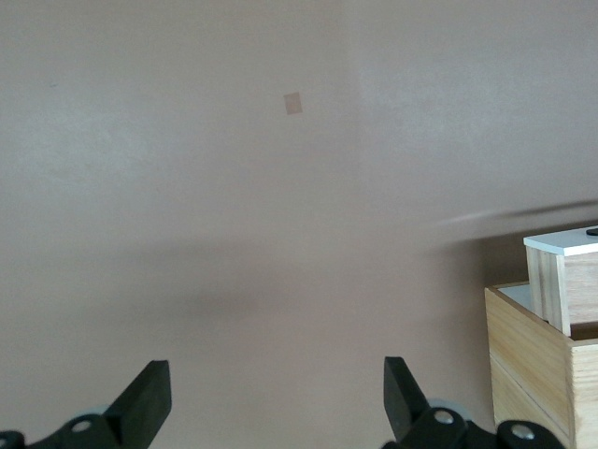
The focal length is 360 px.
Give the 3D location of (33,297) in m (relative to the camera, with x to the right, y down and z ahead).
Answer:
(-0.458, 0.118, 0.611)

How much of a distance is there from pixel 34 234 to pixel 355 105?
1.840ft

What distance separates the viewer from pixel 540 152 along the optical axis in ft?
1.78

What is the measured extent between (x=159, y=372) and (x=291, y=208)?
44.2 cm

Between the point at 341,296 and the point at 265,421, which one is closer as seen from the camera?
the point at 341,296

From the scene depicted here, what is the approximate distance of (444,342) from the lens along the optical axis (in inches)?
23.43

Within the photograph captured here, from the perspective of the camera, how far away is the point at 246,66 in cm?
54.0

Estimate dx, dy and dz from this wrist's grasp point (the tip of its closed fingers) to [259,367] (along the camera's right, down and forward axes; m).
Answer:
(-0.062, 0.173, 0.450)

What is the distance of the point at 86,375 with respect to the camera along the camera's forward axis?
62.9 centimetres

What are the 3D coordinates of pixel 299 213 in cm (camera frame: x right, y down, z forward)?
(-0.4, -2.3, 57.1)

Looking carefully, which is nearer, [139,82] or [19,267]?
[139,82]

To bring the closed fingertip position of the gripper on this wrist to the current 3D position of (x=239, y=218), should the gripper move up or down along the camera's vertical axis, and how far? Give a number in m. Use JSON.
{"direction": "up", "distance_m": 0.078}

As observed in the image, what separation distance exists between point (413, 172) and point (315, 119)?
17.1 cm

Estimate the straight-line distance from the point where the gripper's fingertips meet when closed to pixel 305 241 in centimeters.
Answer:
41.6

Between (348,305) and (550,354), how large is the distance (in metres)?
0.28

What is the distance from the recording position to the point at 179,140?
22.08 inches

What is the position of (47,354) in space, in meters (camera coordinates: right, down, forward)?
(-0.444, 0.219, 0.626)

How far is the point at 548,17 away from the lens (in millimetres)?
513

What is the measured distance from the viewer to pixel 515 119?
537 mm

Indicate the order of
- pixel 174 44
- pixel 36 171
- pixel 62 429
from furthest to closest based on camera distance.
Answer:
pixel 36 171
pixel 174 44
pixel 62 429

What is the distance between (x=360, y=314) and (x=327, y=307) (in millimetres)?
55

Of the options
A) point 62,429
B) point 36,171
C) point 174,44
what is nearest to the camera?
point 62,429

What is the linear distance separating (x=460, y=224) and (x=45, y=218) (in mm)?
669

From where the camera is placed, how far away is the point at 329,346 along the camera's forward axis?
60.4cm

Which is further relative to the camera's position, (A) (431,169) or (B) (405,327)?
(B) (405,327)

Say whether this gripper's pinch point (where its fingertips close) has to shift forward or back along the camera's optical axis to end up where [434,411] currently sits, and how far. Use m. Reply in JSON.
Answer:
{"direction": "back", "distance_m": 0.057}

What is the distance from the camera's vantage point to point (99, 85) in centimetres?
55.3
